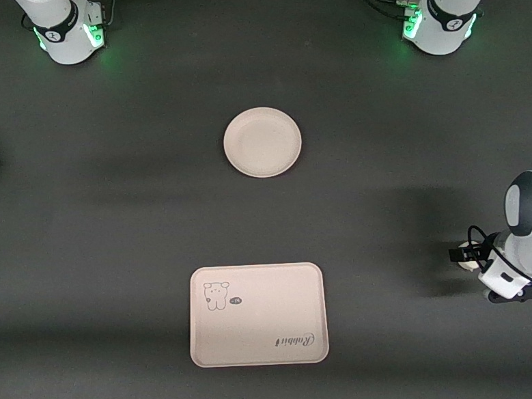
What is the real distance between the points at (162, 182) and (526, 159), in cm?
91.3
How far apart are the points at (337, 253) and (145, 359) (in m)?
0.496
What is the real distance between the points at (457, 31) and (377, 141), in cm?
35.4
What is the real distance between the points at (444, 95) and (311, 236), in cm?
53.2
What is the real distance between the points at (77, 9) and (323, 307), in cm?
99.9
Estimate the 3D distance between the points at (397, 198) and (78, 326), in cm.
81.2
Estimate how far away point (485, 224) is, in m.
1.055
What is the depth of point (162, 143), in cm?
117.1
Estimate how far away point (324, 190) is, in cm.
110.6
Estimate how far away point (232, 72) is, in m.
1.224
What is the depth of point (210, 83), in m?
1.217
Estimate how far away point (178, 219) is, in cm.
109.7
